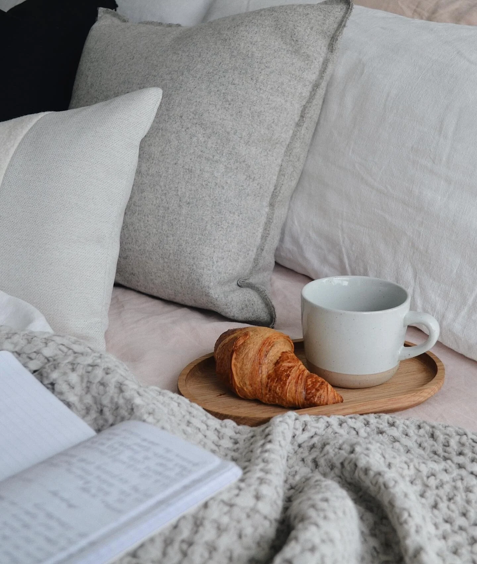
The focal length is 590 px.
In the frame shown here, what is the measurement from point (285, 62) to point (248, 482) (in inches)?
26.1

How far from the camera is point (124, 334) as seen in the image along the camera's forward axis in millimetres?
846

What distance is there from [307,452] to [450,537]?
141 mm

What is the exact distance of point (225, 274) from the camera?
0.88 metres

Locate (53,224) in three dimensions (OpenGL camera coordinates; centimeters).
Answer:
(-23, 7, -75)

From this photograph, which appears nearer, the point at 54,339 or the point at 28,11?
the point at 54,339

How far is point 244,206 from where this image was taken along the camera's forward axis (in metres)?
0.88

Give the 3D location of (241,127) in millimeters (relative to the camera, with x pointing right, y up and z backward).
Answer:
(5, 227, -870)

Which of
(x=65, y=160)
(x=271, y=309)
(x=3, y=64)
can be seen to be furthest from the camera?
(x=3, y=64)

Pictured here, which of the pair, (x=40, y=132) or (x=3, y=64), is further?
(x=3, y=64)

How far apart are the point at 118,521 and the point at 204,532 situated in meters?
0.07

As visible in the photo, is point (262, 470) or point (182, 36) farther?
point (182, 36)

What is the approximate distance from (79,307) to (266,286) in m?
0.33

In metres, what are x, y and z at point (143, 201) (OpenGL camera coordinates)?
(-0.14, 0.12, -0.88)

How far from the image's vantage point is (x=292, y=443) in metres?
0.55

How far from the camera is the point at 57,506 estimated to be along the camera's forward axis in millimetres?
336

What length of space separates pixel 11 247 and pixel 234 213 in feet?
1.02

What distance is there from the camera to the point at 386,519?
1.48 feet

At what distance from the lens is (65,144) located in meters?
0.79

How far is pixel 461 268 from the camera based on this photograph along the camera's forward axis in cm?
76

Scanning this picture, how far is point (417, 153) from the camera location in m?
0.81

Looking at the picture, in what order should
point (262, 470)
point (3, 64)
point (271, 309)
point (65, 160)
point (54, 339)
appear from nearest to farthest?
point (262, 470)
point (54, 339)
point (65, 160)
point (271, 309)
point (3, 64)

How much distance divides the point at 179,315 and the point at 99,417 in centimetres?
39
